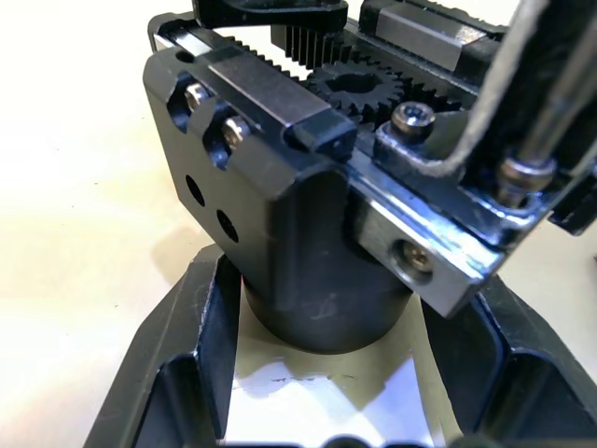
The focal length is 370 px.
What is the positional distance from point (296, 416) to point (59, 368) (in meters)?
0.05

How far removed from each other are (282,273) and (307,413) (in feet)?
0.14

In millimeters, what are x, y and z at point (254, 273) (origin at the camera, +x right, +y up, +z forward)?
(-7, -8, 61)

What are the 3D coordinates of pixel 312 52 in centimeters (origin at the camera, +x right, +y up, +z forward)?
(0.3, 3.6, 7.6)

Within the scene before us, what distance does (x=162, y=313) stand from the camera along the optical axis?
0.07 meters

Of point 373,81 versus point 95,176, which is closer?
point 373,81

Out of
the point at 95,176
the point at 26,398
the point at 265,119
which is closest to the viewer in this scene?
the point at 265,119

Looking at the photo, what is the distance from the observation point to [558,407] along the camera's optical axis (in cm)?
5.5

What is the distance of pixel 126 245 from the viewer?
4.00 inches

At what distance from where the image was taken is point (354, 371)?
8.7cm

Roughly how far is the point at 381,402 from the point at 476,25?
79 millimetres

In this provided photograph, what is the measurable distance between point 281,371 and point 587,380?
0.06 meters

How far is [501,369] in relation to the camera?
60 millimetres

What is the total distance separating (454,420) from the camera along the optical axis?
0.08 meters

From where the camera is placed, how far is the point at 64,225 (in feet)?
0.34

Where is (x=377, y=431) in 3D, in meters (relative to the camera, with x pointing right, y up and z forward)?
(0.018, -0.045, 0.079)

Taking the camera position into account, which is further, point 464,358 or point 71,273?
point 71,273

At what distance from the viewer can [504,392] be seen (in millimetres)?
61

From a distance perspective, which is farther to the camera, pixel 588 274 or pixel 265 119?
pixel 588 274

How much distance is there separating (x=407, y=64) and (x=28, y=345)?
0.329 ft

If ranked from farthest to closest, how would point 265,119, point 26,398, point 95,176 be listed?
point 95,176 → point 26,398 → point 265,119

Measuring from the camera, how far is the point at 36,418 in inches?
2.89

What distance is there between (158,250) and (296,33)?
6.5 centimetres
